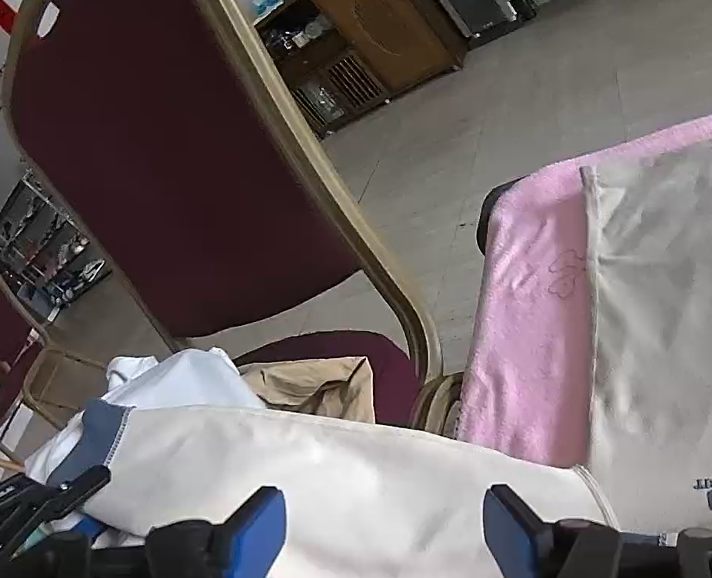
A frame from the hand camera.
Estimate the distance from the camera to the spot at 576,97. A rough figure will do.
That's 1.5 m.
Find the depth of the spot at 291,33. A rough figure will do.
2.3 m.
Estimate the extra distance from the camera to the spot at 19,370 compared with the spot at 680,450. A rough figure will do.
Roughly 1.9 m farther from the camera.
